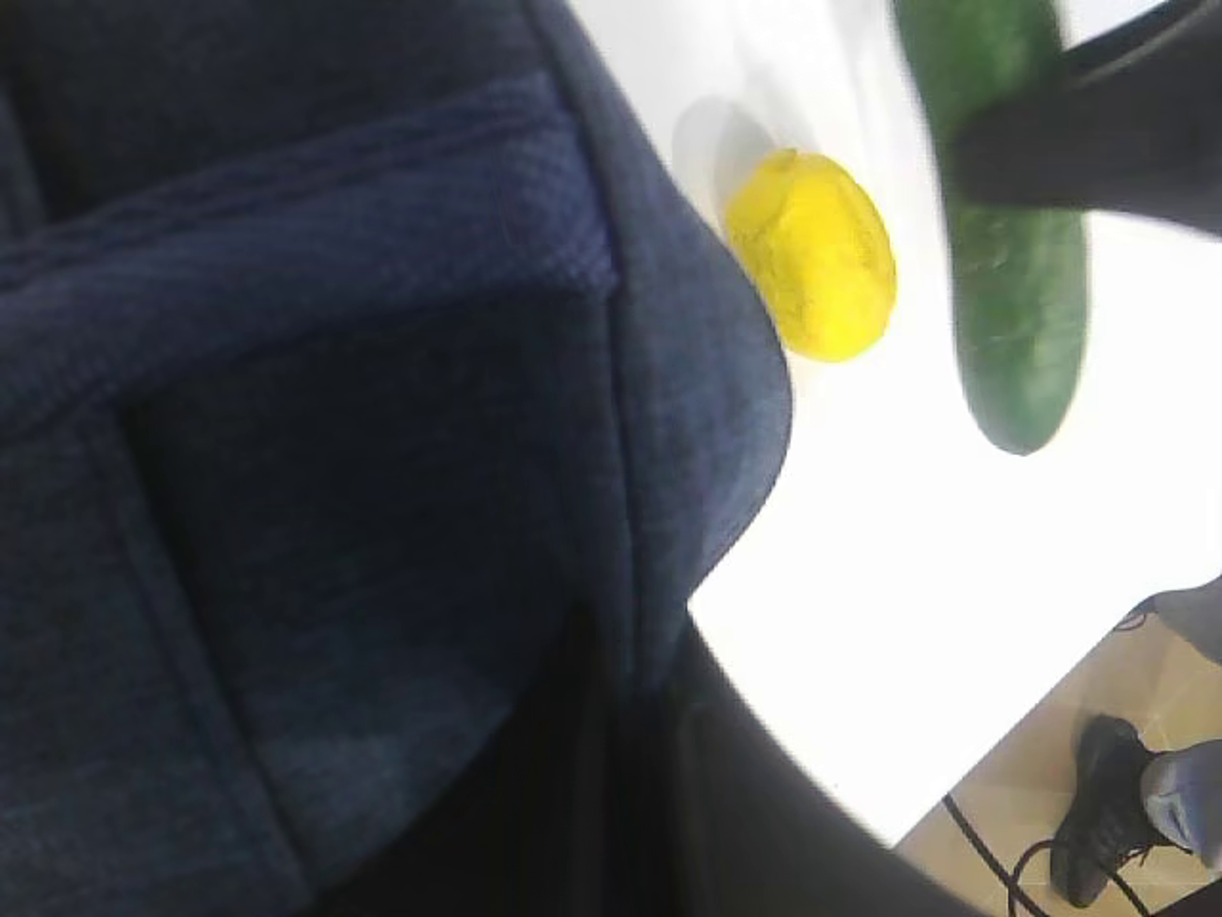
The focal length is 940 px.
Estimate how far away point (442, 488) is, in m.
0.109
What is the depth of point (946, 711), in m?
0.372
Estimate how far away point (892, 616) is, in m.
0.353
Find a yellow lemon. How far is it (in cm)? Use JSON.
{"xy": [808, 234], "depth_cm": 27.0}
